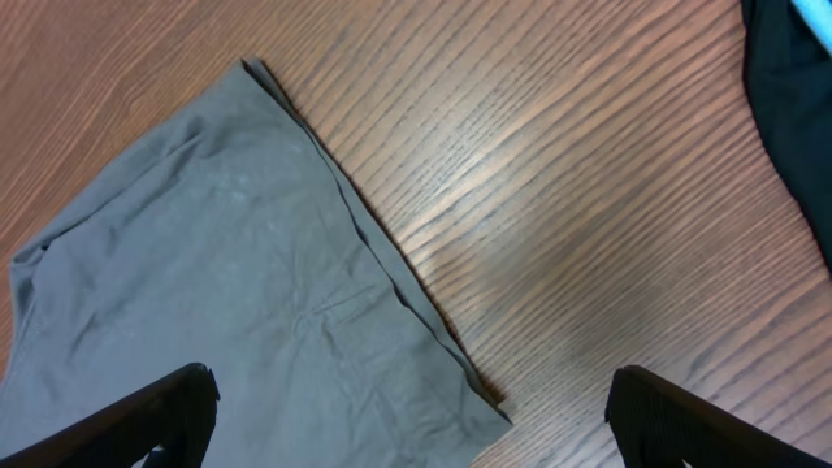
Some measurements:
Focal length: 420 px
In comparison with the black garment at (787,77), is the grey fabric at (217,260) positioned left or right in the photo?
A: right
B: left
B
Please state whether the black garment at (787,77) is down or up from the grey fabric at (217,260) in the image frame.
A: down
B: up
B
